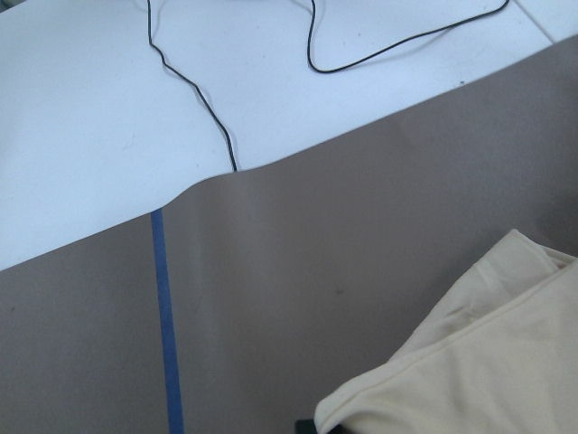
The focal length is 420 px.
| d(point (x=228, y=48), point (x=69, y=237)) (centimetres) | 32.3 |
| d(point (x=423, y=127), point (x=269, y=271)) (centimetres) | 15.2 |
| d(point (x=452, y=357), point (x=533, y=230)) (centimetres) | 9.8 |
